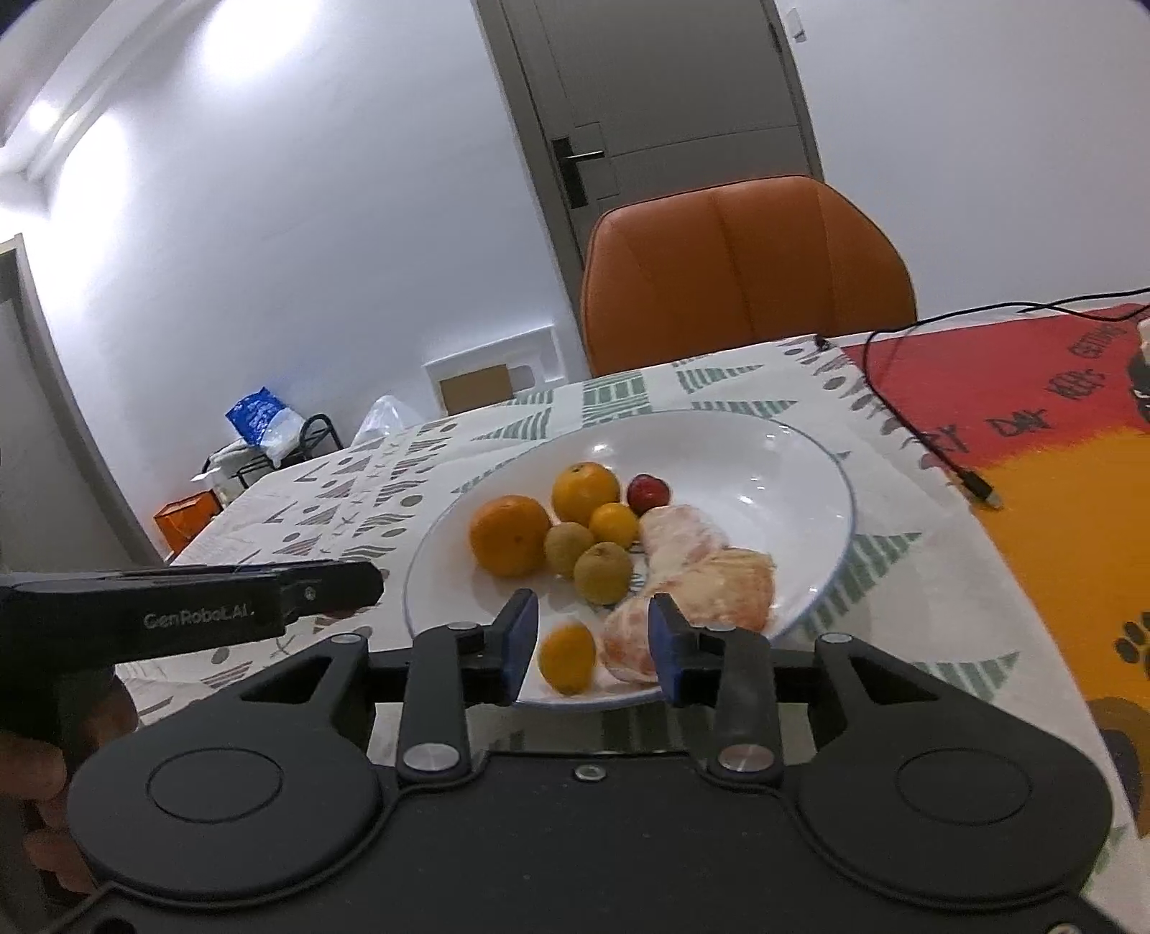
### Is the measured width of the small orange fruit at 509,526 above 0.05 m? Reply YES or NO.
NO.

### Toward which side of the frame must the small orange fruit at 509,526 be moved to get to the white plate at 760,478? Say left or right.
right

